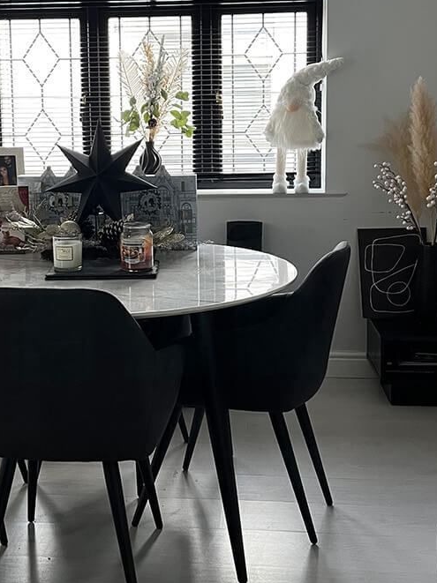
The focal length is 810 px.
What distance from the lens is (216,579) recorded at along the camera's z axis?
2.30 metres

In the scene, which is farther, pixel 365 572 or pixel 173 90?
pixel 173 90

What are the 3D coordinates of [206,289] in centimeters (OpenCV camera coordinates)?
(-3, -1, 220)

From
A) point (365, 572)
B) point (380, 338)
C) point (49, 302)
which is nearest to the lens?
point (49, 302)

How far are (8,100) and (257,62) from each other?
4.15 ft

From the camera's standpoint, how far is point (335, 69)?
366 cm

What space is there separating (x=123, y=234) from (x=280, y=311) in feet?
1.70

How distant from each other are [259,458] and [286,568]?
72 centimetres

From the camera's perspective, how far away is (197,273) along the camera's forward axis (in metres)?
2.41

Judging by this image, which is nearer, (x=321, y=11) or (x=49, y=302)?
(x=49, y=302)

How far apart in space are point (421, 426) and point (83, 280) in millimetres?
1681

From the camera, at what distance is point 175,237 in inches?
106

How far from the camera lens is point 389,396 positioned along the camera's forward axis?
11.9 feet

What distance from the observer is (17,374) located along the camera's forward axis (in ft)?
6.22

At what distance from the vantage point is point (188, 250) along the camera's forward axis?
2.73 meters

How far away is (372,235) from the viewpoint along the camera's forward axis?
12.5 ft

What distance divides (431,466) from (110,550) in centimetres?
122

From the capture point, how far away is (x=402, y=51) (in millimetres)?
3695

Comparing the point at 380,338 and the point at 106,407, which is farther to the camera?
the point at 380,338

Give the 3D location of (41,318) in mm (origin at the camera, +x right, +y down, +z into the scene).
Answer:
(-404, 61, 1842)

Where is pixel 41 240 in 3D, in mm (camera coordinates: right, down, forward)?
(-596, -172, 2688)

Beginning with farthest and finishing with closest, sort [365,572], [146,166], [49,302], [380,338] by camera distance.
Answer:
1. [380,338]
2. [146,166]
3. [365,572]
4. [49,302]

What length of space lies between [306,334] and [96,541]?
876 mm
